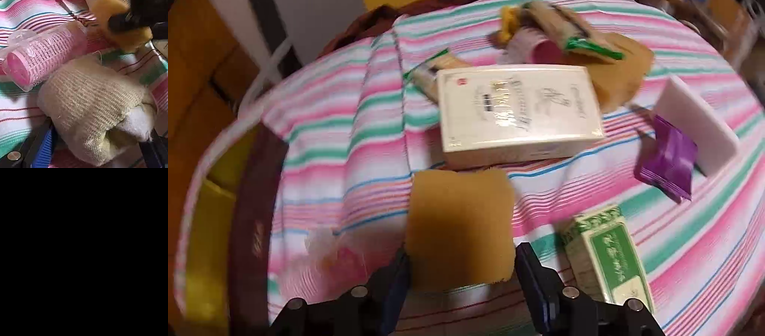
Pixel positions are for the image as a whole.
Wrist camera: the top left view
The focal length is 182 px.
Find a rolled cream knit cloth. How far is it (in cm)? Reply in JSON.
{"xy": [95, 105], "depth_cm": 9.4}
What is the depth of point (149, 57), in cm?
22.0
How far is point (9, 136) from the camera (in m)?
0.107
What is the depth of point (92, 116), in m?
0.092
